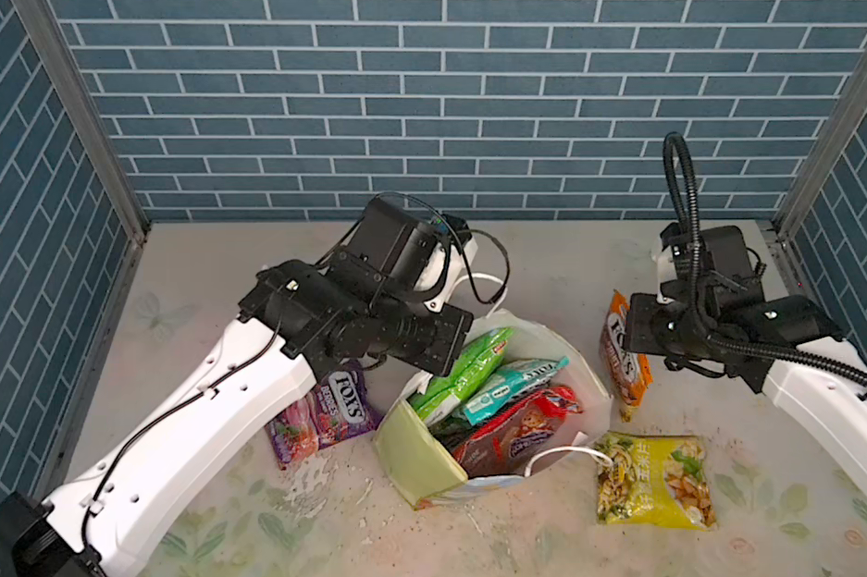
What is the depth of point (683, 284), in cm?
65.6
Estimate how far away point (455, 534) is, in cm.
88.3
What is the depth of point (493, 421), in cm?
76.0
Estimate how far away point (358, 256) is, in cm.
54.4
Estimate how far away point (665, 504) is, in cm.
87.2
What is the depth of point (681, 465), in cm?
91.7
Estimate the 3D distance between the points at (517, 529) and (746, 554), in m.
0.293
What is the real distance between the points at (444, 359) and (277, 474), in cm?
42.1
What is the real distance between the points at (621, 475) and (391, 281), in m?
0.513
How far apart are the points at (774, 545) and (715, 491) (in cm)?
9.2
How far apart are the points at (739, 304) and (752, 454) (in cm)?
40.3
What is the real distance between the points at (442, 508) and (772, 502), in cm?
44.3
